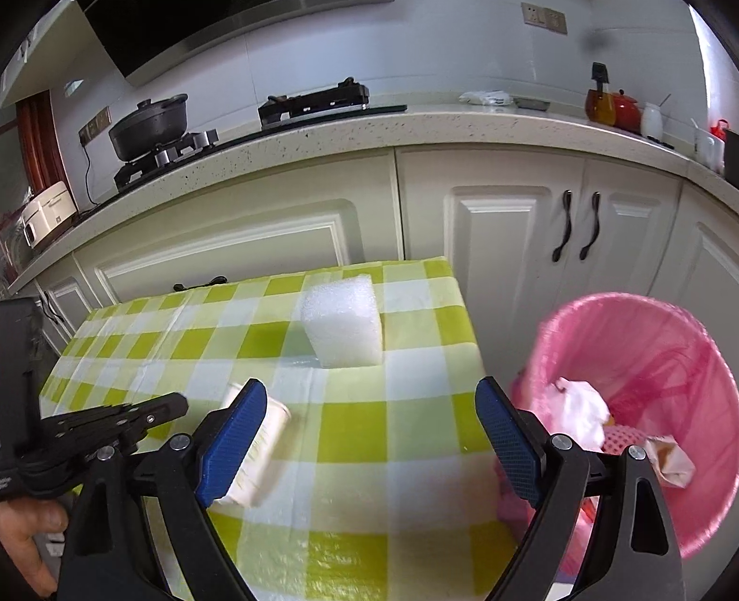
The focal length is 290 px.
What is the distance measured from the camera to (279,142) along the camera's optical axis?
301 millimetres

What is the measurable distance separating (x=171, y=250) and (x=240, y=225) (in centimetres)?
15.8

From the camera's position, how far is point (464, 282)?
46.4 centimetres

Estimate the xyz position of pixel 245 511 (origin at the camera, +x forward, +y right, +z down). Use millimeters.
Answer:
(170, -98, 165)

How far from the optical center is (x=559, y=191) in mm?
351

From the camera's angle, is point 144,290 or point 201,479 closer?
point 201,479

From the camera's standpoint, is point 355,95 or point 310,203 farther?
point 355,95

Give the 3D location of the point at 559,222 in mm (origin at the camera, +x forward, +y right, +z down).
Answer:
(383, 304, -127)

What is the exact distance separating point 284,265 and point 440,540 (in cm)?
41.4

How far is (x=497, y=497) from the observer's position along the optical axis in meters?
0.159

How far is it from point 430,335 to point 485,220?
0.211 m

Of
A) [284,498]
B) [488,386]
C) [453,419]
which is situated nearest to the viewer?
[488,386]

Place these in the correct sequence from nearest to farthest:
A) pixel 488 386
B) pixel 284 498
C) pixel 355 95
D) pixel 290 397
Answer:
pixel 488 386 → pixel 284 498 → pixel 290 397 → pixel 355 95

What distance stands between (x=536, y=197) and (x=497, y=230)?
3.25 inches

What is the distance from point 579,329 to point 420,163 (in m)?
0.272

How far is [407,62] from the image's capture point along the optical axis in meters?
0.651

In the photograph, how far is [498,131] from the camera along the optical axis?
284 mm

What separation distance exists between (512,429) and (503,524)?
13.9 centimetres

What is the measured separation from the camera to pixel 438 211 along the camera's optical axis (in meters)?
0.389

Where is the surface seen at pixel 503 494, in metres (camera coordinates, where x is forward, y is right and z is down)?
(0.158, 0.096, 0.138)

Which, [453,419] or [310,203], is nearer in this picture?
[453,419]

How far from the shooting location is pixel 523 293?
1.555 feet

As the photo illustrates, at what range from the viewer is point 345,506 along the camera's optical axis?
0.173 metres
